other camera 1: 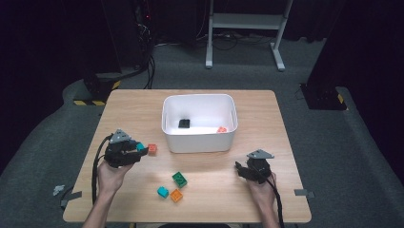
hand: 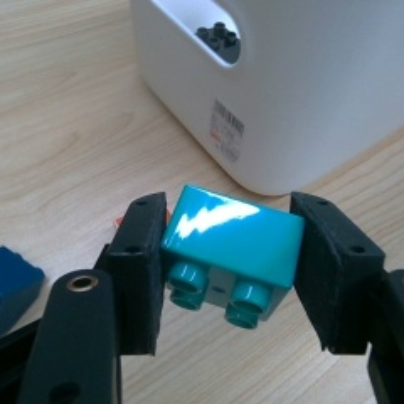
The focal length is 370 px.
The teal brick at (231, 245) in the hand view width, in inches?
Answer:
1.1 inches
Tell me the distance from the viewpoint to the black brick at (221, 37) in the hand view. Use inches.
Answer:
11.5 inches
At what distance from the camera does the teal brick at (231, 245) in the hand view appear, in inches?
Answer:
3.0 inches
